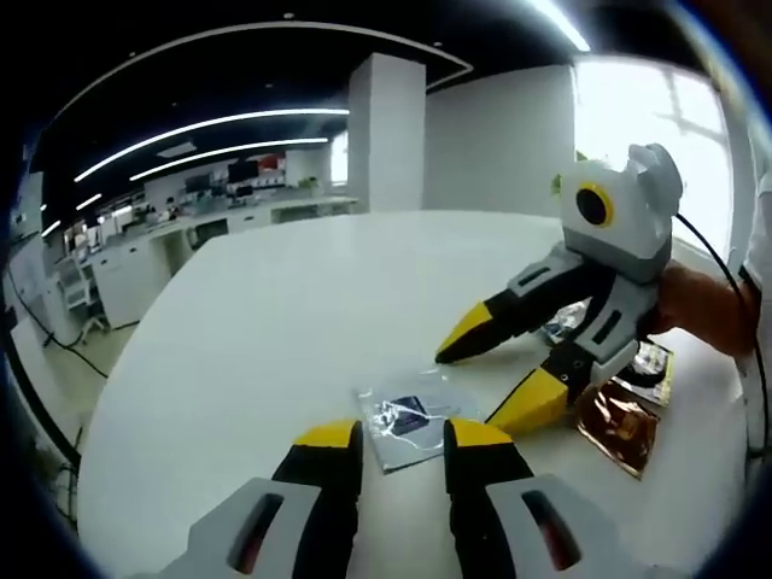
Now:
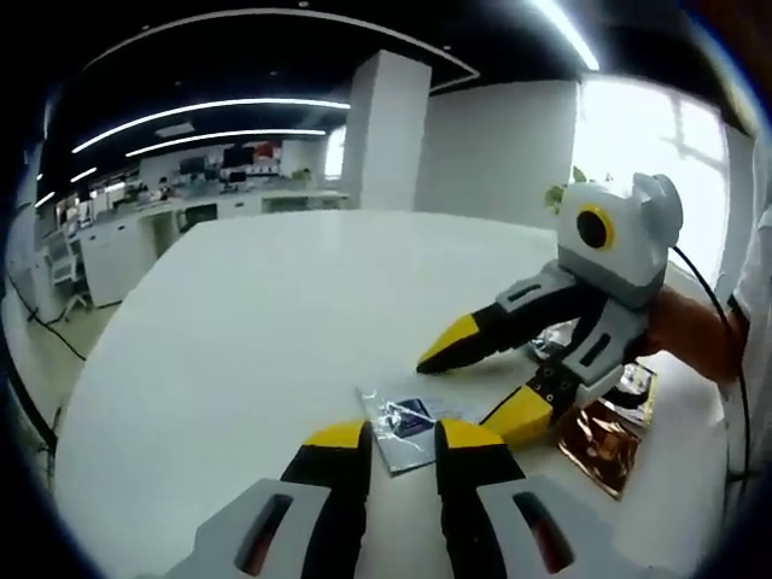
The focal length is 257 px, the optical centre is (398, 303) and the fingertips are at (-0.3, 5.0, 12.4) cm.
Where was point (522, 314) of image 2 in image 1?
[534, 297]
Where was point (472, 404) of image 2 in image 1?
[487, 393]
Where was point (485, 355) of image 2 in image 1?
[501, 340]
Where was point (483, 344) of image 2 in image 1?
[497, 330]
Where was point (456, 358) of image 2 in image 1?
[472, 347]
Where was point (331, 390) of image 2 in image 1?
[336, 390]
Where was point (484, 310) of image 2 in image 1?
[496, 297]
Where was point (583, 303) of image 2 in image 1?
[592, 282]
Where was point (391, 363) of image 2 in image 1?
[401, 360]
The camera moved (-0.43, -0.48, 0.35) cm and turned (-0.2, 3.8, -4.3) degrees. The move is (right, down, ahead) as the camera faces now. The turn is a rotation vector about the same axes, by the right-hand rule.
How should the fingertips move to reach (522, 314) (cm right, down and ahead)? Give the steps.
Same point in image 1: (534, 297)
Lens distortion: too large to triangulate
Depth by eye ≈ 15.1 cm
Right of the camera ≈ 8.0 cm
Down from the camera ≈ 0.7 cm
Offset = (right, down, depth) − fingertips = (8.0, 0.7, 15.1) − (-0.3, 5.0, 12.4) = (8.3, -4.3, 2.7) cm
Between the fingers? no
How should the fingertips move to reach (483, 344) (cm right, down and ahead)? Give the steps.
Same point in image 1: (497, 330)
Lens distortion: too large to triangulate
Depth by eye ≈ 15.5 cm
Right of the camera ≈ 5.4 cm
Down from the camera ≈ 2.6 cm
Offset = (right, down, depth) − fingertips = (5.4, 2.6, 15.5) − (-0.3, 5.0, 12.4) = (5.7, -2.4, 3.1) cm
Between the fingers? no
